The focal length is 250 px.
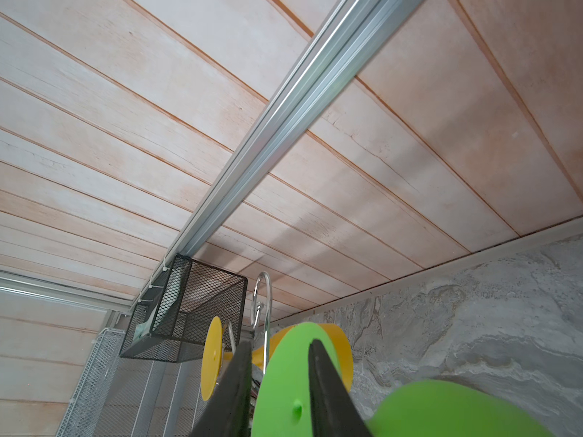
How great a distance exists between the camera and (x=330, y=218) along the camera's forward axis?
0.374 metres

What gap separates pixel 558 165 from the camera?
10.98 inches

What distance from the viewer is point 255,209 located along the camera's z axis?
36.7 centimetres

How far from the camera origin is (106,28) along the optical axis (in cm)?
19.2

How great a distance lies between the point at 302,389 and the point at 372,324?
1.361ft

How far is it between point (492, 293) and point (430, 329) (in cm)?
10.1

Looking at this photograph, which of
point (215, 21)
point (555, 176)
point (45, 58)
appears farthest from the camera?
point (555, 176)

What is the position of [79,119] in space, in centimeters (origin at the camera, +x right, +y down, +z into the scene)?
(-23.7, -10.3, 25.9)

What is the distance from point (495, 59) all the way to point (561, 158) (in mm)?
152

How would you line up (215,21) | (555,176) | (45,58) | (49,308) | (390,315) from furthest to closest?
(49,308) → (390,315) → (555,176) → (45,58) → (215,21)

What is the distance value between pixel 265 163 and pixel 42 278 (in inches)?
28.14

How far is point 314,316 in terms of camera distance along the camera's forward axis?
62.5cm

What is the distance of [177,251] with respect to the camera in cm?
37.4

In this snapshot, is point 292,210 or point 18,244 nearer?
point 292,210

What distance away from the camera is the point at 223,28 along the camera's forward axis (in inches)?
7.50

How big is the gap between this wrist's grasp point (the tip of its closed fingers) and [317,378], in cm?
2.4

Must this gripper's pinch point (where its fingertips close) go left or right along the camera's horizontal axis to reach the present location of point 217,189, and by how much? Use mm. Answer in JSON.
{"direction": "left", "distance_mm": 78}

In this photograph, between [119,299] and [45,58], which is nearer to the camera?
[45,58]

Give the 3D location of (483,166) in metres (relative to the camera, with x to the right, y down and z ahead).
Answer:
(0.215, -0.055, 0.286)

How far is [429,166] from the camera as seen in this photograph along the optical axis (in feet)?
0.954

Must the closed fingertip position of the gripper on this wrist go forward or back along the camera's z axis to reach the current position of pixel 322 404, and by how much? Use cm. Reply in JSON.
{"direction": "back", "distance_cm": 2.7}

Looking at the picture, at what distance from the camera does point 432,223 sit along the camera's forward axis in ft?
1.211

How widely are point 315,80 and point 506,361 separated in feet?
1.292

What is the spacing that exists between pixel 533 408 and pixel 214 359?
1.193ft

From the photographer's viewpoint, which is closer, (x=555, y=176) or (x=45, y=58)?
(x=45, y=58)

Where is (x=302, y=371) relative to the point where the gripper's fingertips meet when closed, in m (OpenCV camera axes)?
(0.011, 0.024, 0.030)

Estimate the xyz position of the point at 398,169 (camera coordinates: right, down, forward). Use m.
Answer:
(0.125, -0.054, 0.296)
